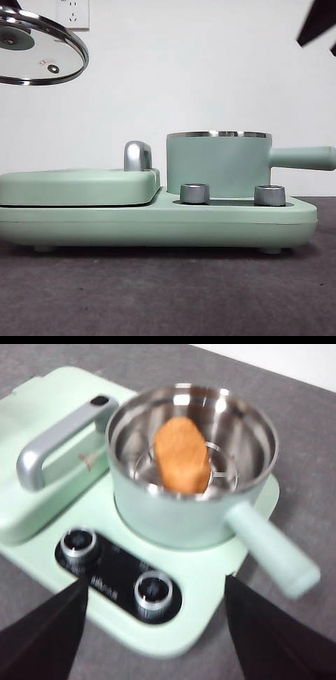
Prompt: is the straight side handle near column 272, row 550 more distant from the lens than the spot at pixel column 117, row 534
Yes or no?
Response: no

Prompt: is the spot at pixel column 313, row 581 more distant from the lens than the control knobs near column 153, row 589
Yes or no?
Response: no

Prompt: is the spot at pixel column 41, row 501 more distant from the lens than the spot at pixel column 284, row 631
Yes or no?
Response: yes

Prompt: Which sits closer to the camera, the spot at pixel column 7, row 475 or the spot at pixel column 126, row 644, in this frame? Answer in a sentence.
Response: Depth-wise, of the spot at pixel column 7, row 475 and the spot at pixel column 126, row 644, the nearer is the spot at pixel column 126, row 644.

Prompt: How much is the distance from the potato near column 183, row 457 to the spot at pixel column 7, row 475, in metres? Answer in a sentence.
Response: Taking depth into account, the potato near column 183, row 457 and the spot at pixel column 7, row 475 are 0.179m apart.

